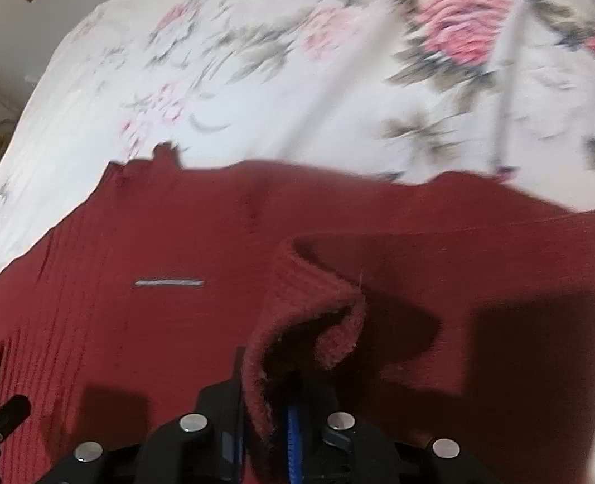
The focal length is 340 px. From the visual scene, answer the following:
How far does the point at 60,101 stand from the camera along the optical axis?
636 mm

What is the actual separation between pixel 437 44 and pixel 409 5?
0.083m

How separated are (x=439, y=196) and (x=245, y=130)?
0.205m

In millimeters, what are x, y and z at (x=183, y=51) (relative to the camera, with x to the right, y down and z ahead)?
(-170, -304, 460)

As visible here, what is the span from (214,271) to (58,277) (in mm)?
255

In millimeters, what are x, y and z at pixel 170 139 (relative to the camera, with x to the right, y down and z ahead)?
(-145, -122, 371)

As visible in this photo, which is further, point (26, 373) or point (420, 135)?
point (26, 373)

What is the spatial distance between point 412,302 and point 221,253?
16.0 cm

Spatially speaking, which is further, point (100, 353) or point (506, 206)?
point (100, 353)

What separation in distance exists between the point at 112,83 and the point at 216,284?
0.535 metres

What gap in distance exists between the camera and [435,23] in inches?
10.41

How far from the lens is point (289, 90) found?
0.316 m

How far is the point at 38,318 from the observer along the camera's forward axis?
33.8 cm

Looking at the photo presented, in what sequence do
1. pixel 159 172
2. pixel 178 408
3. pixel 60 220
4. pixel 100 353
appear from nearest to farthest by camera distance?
pixel 178 408
pixel 100 353
pixel 159 172
pixel 60 220

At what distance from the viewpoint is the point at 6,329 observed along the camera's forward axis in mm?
361

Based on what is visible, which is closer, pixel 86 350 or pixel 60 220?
pixel 86 350

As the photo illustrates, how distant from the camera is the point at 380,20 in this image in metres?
0.304

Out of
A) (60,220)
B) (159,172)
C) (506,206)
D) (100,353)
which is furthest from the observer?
(60,220)

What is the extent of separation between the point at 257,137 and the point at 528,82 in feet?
0.785

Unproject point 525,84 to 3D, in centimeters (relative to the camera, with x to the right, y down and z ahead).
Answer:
(16.8, -11.7, 19.0)

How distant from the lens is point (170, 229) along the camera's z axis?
29.5cm

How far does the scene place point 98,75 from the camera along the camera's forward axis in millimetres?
592

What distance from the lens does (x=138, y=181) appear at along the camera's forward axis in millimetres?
351
